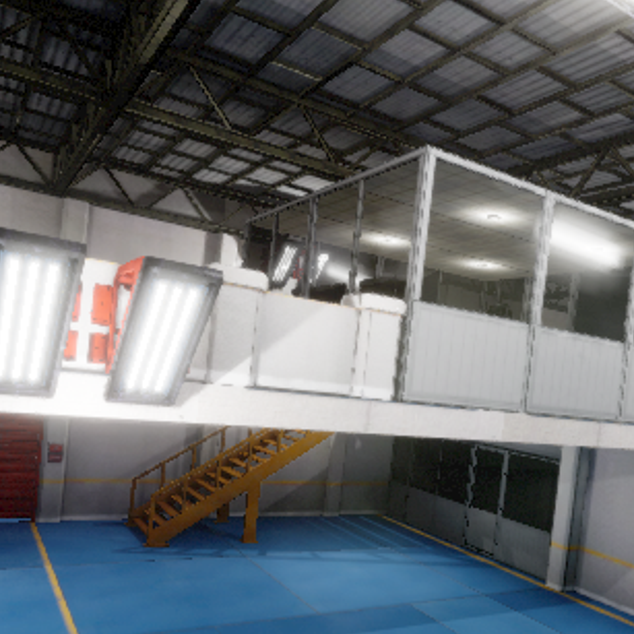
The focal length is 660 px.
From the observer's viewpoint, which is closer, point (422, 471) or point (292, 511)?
point (292, 511)

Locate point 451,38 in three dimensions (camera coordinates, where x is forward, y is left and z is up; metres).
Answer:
(9.52, -1.91, 3.74)

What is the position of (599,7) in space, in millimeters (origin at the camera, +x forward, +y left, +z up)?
(8159, -3459, 3684)

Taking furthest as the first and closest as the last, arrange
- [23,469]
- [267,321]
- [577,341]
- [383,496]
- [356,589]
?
[383,496] → [23,469] → [356,589] → [577,341] → [267,321]

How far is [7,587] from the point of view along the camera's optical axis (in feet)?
40.3

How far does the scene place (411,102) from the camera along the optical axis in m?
11.8

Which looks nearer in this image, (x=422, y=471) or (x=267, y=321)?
(x=267, y=321)

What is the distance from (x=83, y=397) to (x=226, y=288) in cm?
167

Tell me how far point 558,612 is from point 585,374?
649 centimetres

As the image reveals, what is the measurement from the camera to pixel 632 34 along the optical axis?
27.9ft

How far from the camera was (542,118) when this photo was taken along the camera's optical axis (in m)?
11.4

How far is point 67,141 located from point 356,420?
12.1m

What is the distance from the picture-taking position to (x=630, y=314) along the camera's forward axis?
9510mm

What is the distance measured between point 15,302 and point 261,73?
7519 millimetres

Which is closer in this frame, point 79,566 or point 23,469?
point 79,566

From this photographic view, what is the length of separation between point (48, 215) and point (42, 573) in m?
8.68

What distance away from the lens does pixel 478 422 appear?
322 inches

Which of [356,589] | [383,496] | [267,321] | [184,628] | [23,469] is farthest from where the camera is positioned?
[383,496]

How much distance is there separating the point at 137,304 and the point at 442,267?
1027 cm

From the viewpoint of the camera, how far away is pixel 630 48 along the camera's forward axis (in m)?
8.86

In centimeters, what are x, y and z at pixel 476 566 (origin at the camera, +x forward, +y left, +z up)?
(1567, -404, -637)

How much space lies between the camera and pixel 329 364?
24.4 ft

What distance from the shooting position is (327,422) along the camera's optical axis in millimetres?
7257
